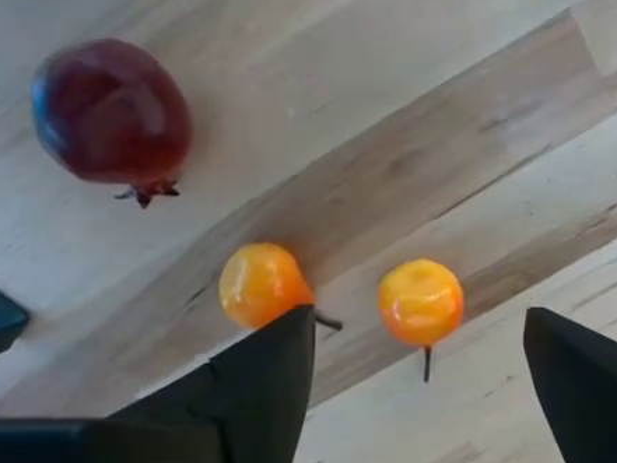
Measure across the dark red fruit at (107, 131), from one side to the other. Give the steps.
Actual span ≈ 4.6 cm
Edges: (86, 180), (144, 51)
Apparent span = √((144 − 86)² + (180 − 51)²) = 141 px
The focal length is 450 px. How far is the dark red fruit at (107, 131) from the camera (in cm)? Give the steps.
Distance from the camera = focal length × actual span ÷ apparent span = 450 × 4.6 ÷ 141 = 14.7 cm
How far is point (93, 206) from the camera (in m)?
0.181
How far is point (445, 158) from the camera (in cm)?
17.8
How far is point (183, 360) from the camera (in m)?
0.192
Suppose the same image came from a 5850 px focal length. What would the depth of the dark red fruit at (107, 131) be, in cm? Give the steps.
Distance from the camera = focal length × actual span ÷ apparent span = 5850 × 4.6 ÷ 141 = 190.9 cm
